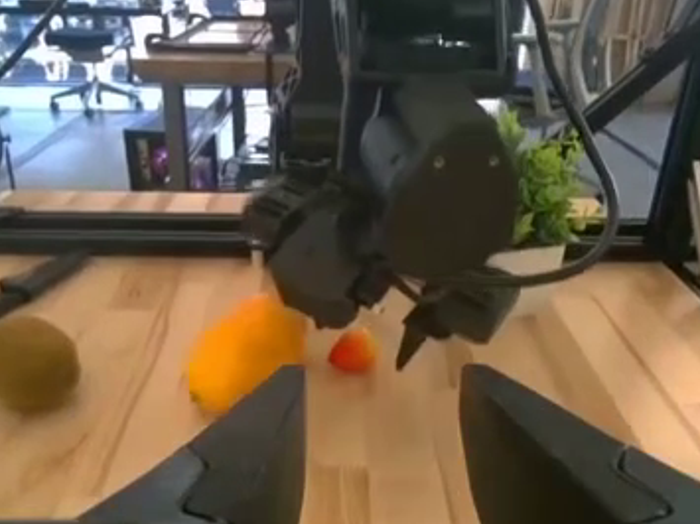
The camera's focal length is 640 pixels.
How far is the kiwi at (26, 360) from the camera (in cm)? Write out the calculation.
Physical size ≈ 6.6 cm
Edges: (15, 316), (39, 411)
Size in the image = √((39 - 15)² + (411 - 316)²) = 98 px
Depth = focal length · physical size / size in the image = 640 · 6.6 / 98 = 43.1 cm
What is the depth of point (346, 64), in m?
0.295
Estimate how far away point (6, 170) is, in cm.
308.5
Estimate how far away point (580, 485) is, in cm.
6.6
